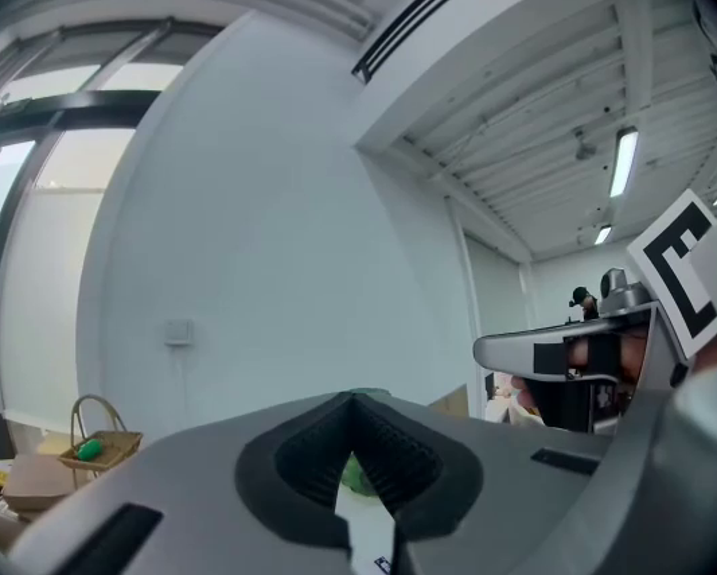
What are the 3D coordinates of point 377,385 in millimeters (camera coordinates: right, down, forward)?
(94, 476, 922)

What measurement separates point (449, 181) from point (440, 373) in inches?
70.22

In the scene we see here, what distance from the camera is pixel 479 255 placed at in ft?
8.76

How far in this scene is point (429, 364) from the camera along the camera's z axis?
119.3 centimetres

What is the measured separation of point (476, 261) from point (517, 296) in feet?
6.63

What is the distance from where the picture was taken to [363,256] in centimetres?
104.3

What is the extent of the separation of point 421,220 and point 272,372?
4.619 ft

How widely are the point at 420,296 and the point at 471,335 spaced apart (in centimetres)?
76.0

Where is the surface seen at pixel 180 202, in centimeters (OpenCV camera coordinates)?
(-65.1, -32.0, 57.0)

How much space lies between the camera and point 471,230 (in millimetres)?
2582

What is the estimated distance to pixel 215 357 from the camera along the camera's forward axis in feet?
1.85

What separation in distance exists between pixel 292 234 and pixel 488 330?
2603mm

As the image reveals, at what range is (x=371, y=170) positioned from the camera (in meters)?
1.26

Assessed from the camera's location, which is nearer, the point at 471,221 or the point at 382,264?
the point at 382,264

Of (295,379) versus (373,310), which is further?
(373,310)

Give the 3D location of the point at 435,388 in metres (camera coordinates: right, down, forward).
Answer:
(0.497, 0.646, 1.184)

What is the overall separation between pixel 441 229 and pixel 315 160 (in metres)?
1.18

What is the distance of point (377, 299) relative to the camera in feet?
3.40

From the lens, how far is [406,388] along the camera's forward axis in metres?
1.04

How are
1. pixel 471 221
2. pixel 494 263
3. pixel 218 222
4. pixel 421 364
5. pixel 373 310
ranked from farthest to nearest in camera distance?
pixel 494 263
pixel 471 221
pixel 421 364
pixel 373 310
pixel 218 222

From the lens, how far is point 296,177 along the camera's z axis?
89.8 cm

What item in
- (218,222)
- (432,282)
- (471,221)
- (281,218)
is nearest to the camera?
(218,222)

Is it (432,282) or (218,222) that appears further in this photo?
(432,282)
